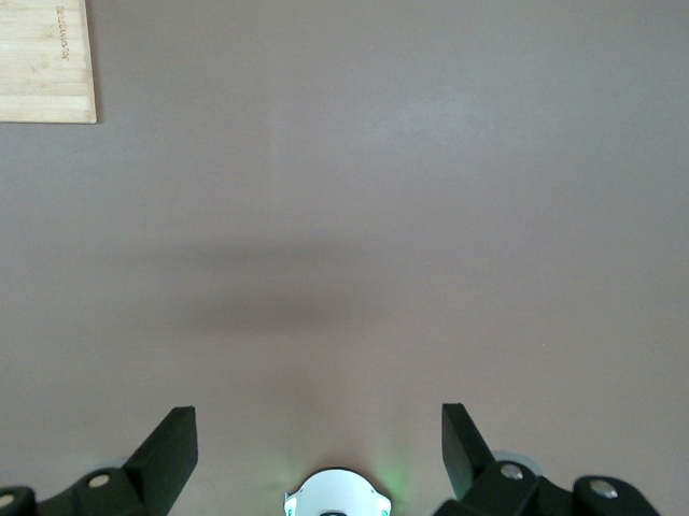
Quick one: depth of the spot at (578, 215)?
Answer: That's 24.5 inches.
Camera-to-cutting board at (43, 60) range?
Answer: I'd say 23.7 inches.
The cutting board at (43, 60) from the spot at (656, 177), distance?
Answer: 35.9 inches or so.
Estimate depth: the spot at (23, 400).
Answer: It's about 28.9 inches away.
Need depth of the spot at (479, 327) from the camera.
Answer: Approximately 26.3 inches.
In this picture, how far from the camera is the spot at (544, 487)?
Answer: That's 4.0 inches.
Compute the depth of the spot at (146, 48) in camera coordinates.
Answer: It's roughly 23.6 inches from the lens.
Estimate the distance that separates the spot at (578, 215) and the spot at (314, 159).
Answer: The distance is about 15.9 inches.
